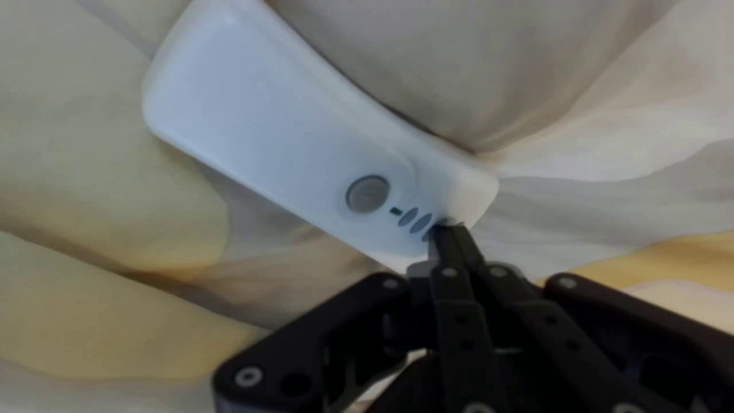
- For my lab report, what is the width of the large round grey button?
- Roughly 1.5 cm
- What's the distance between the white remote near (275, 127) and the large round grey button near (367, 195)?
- Roughly 3.6 cm
